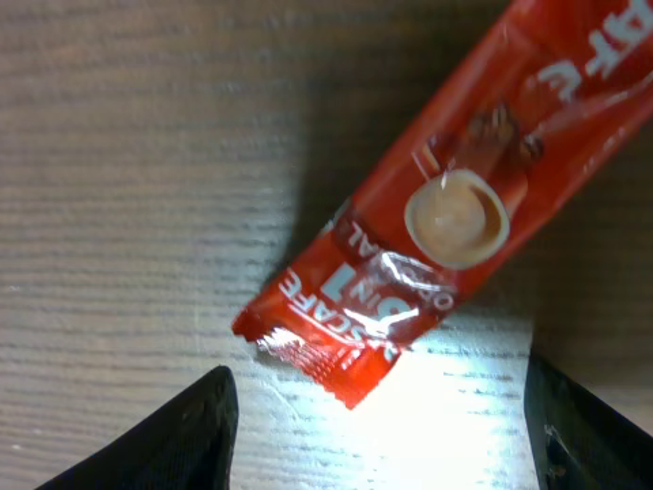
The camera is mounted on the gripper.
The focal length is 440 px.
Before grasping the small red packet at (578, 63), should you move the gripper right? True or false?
True.
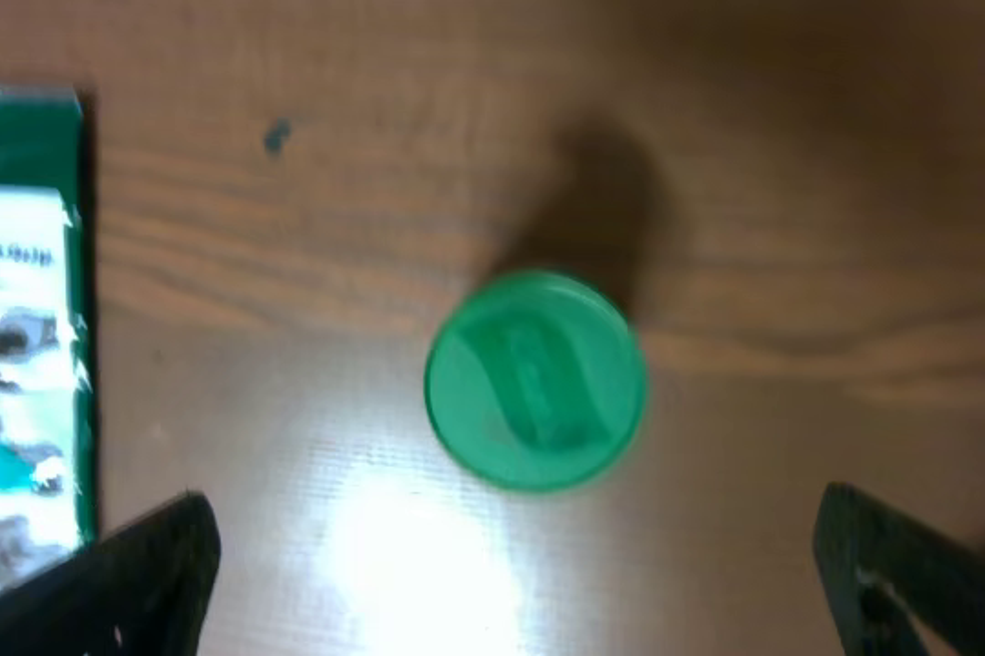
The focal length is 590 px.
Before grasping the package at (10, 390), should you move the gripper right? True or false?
False.
